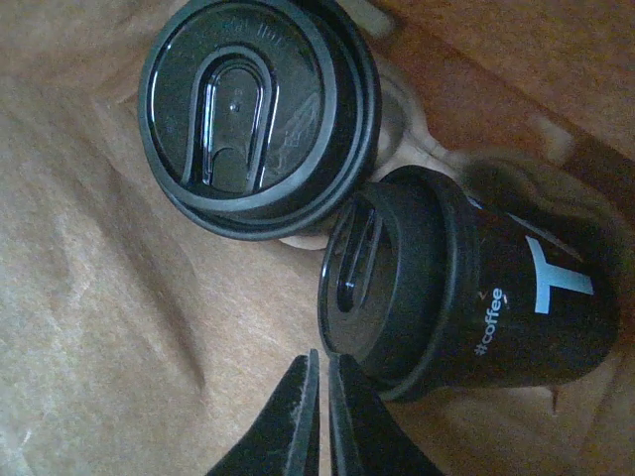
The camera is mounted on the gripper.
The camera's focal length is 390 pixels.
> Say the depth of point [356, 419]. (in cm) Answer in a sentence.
The z-distance from the camera to point [356, 419] is 6.2 cm.
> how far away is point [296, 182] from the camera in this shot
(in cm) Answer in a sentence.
Seen from the camera, point [296, 182] lies at a depth of 12.6 cm.
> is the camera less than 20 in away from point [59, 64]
Yes.
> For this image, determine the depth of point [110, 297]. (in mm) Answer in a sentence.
Measured from the camera, point [110, 297] is 205 mm away.
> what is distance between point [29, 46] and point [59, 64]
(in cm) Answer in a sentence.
Point [59, 64] lies at a distance from point [29, 46] of about 2.0 cm.
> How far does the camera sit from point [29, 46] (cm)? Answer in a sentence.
Point [29, 46] appears at a camera distance of 25.2 cm.
